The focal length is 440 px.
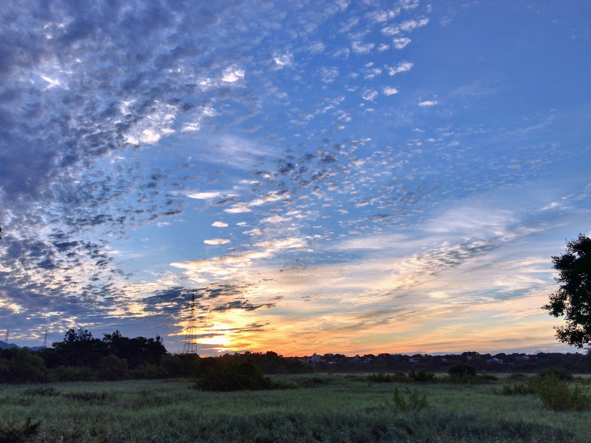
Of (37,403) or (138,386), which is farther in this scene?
(138,386)

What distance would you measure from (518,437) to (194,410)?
1107cm

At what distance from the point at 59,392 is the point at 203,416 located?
58.0 ft

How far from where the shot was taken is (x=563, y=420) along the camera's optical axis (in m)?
16.1

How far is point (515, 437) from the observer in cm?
1316

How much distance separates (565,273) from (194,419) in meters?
17.4

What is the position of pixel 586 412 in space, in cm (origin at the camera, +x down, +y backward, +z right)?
(830, -1924, 1263)

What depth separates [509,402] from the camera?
2303 centimetres

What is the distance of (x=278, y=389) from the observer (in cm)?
3220

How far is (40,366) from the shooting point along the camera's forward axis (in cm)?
4897

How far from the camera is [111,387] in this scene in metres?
31.4

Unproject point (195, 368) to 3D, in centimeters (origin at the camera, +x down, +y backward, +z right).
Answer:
(1880, -5596, -1272)

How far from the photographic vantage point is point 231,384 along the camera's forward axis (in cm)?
3251

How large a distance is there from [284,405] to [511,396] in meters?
17.0

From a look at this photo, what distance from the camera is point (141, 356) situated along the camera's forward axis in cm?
7051

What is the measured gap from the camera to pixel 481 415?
16.2m

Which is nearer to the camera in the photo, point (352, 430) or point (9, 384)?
point (352, 430)

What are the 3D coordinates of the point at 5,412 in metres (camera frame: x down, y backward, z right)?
(7.42, -16.97, -11.25)

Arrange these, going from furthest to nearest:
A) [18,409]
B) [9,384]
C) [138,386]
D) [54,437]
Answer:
1. [9,384]
2. [138,386]
3. [18,409]
4. [54,437]

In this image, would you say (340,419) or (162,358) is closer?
(340,419)

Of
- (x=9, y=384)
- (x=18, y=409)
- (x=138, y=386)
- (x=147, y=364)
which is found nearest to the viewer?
(x=18, y=409)

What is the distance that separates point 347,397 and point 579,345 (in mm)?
11733

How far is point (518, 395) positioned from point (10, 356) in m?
51.0
